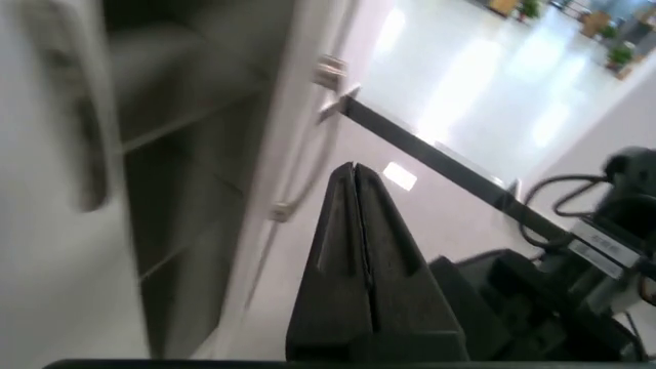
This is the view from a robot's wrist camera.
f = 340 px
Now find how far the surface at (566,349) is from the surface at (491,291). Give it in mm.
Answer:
69
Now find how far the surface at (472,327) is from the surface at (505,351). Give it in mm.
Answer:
31
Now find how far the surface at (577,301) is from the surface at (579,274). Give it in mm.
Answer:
25
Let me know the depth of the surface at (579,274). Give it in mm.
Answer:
280
